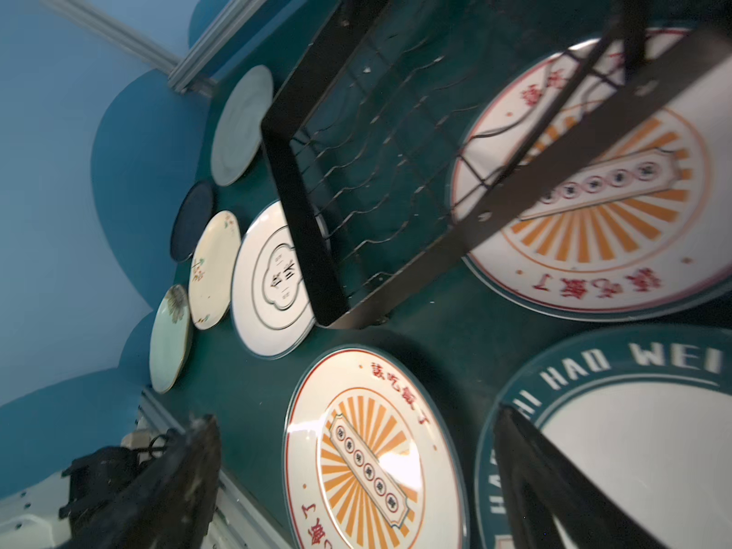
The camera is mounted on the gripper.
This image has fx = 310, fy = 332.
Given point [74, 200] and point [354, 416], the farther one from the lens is point [74, 200].
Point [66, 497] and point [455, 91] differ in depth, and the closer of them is point [455, 91].
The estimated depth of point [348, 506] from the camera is 12 in.
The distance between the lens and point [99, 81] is 24 in.
